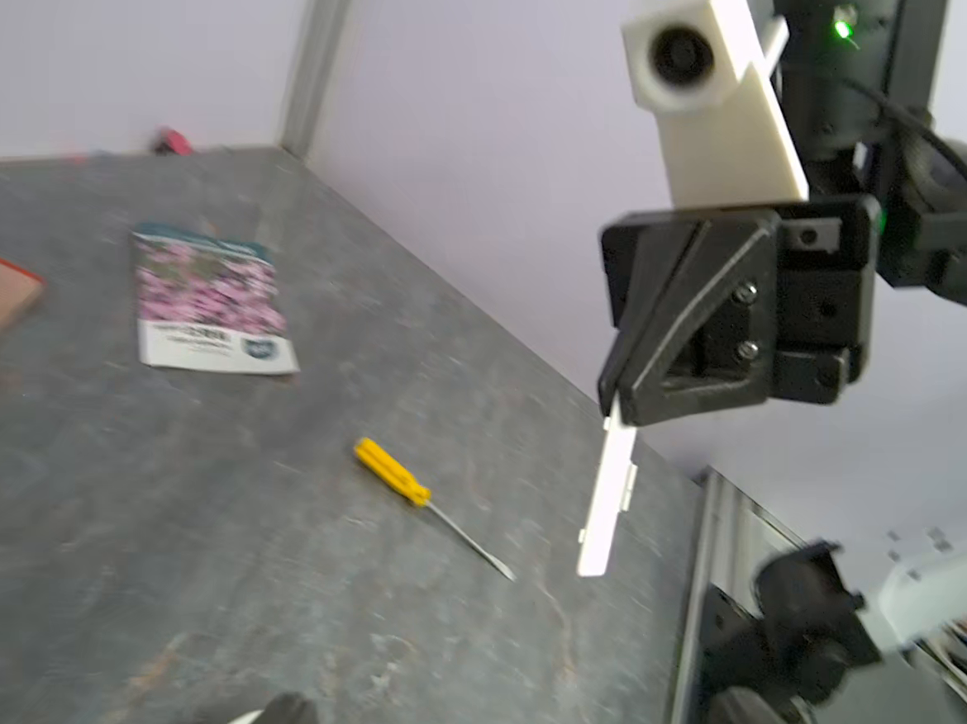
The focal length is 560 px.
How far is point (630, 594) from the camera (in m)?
0.509
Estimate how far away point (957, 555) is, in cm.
35.8
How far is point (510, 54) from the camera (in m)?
0.642
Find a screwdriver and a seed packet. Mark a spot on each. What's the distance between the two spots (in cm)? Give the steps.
Screwdriver: at (369, 449), depth ~ 44.3 cm
Seed packet: at (209, 315), depth ~ 47.0 cm
Difference across the image ~ 17.5 cm
Depth difference = 47.0 - 44.3 = 2.7 cm
Total distance = sqrt(difference across the image**2 + depth difference**2) = sqrt(17.5**2 + 2.7**2) = 17.7 cm
